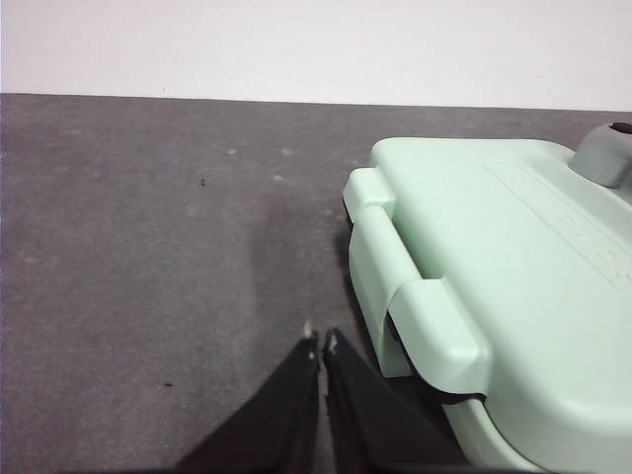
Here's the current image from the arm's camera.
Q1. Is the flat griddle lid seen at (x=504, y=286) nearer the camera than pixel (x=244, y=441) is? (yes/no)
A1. No.

